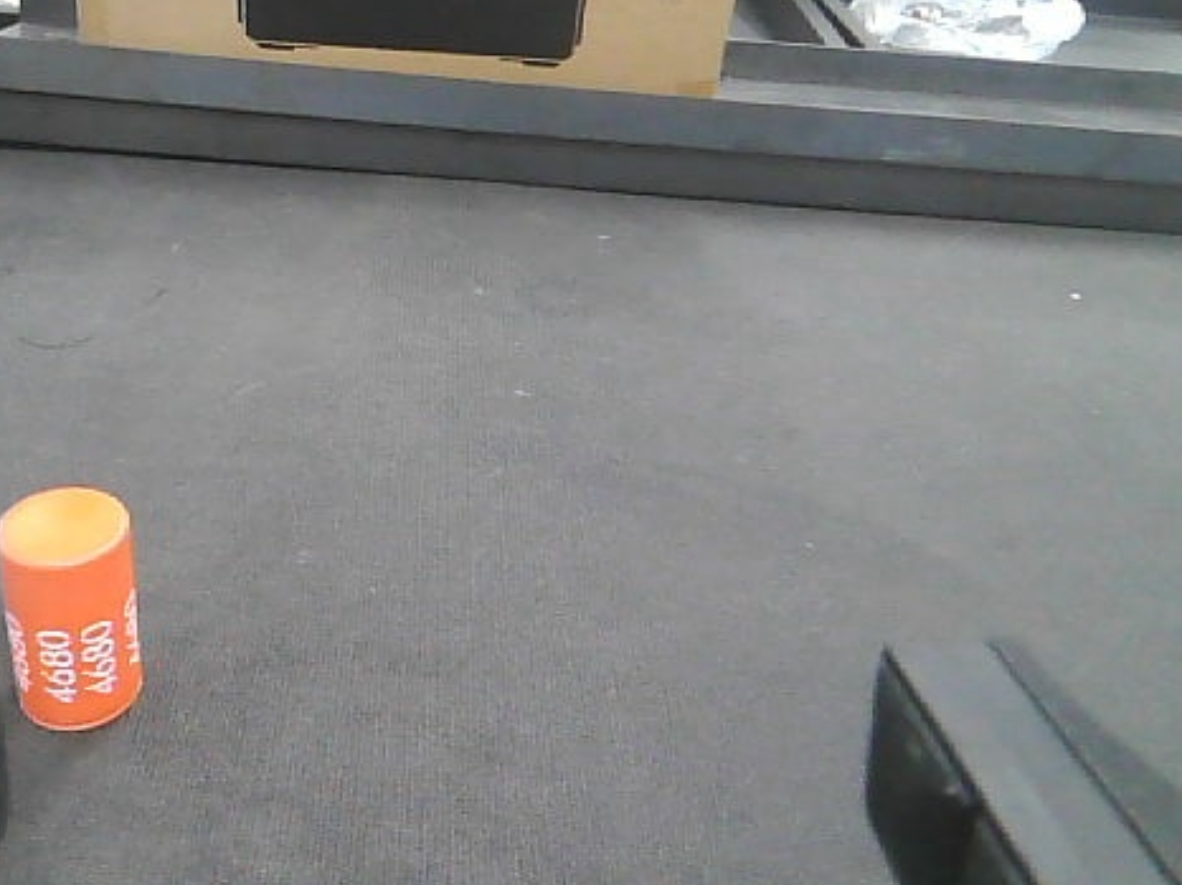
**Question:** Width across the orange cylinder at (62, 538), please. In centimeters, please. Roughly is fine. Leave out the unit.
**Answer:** 5

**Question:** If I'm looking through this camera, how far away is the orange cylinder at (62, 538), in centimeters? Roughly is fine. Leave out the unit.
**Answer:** 45

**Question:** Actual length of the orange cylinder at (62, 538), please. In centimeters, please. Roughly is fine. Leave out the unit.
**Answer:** 9

